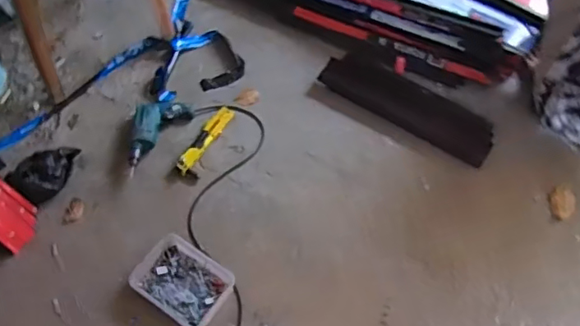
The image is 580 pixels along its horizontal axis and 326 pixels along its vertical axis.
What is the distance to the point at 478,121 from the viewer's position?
1.650m

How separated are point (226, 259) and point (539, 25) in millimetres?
1132

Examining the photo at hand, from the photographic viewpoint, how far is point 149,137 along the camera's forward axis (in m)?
1.539

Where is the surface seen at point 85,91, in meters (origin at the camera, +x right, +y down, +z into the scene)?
(-0.629, -0.215, 1.661)

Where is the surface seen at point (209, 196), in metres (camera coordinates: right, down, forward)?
(-0.221, 0.094, 1.481)

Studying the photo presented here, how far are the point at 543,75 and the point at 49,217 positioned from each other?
52.62 inches

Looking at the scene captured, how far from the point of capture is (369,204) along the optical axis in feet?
4.937

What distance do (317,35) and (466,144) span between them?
56.5 centimetres

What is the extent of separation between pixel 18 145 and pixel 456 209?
1237mm

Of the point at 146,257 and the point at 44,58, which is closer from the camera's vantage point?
the point at 146,257

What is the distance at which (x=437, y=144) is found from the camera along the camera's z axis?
160.5 cm

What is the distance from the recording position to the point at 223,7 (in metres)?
1.885

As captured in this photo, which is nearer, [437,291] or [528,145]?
[437,291]

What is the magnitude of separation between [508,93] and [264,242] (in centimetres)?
86.5

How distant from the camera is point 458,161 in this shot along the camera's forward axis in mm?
1572

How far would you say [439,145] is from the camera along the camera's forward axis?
159.8 centimetres

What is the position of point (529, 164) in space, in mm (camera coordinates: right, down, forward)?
(650, 10, 1587)

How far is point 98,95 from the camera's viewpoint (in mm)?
1653

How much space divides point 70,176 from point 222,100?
1.630 feet

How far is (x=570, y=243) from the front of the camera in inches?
58.26
